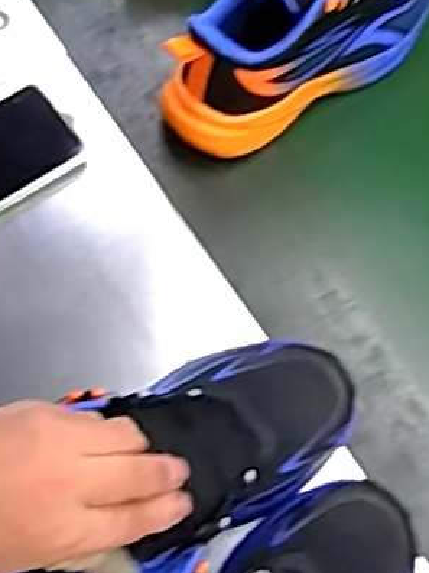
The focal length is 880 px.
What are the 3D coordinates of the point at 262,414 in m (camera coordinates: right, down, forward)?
(0.025, 0.068, 0.482)

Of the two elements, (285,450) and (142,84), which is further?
(142,84)

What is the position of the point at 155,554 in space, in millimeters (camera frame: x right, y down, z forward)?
(-29, 129, 429)

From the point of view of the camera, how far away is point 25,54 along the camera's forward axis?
642 mm

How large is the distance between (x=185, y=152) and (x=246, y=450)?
10.34 inches

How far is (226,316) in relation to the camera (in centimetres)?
59.1

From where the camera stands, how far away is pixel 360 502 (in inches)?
18.81

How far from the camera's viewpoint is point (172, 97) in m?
0.614

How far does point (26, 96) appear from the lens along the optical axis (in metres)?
0.617

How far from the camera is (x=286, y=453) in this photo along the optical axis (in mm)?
480

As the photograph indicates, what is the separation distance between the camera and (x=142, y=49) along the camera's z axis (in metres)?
0.682

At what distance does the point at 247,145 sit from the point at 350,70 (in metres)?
0.095

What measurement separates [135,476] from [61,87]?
34.9cm

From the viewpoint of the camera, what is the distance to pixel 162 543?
433 millimetres

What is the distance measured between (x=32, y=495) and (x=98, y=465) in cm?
3.2

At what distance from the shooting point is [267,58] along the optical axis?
578 millimetres

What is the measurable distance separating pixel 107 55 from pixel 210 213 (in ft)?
0.501

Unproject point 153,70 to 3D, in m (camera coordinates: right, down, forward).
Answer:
(-0.047, -0.167, 0.671)

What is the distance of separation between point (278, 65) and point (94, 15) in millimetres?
189
